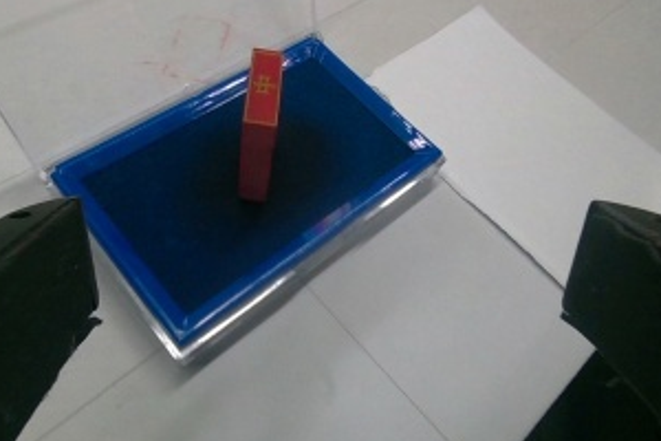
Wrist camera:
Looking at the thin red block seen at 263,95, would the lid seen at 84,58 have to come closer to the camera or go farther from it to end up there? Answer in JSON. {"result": "closer"}
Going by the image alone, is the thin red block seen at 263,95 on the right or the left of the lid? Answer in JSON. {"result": "right"}
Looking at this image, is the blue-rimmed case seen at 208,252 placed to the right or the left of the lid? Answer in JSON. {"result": "right"}
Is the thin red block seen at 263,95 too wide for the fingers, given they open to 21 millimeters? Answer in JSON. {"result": false}
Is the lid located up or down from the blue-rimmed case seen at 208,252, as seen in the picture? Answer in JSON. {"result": "up"}
